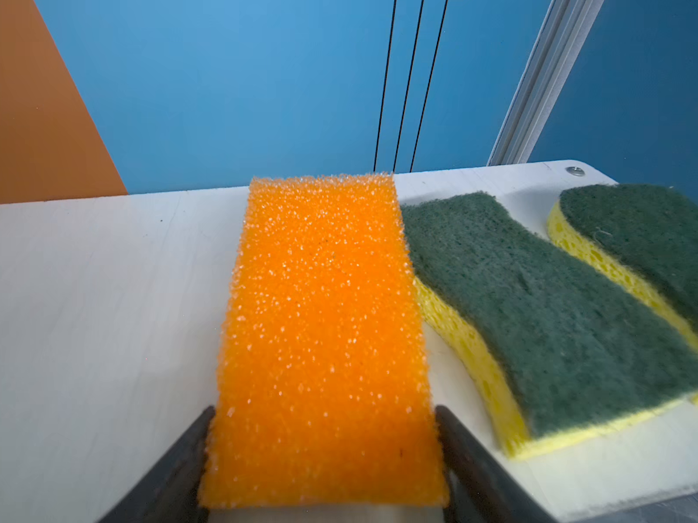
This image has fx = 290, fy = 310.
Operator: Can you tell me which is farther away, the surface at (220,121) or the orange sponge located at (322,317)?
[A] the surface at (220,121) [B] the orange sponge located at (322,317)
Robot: [A]
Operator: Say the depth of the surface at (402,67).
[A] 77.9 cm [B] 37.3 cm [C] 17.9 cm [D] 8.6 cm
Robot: [B]
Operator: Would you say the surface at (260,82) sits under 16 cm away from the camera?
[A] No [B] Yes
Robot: [A]
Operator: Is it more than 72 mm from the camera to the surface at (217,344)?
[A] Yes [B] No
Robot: [A]
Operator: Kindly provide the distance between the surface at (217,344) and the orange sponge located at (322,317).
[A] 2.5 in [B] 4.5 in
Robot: [A]
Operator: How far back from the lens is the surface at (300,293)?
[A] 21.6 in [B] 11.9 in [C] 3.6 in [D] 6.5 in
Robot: [C]
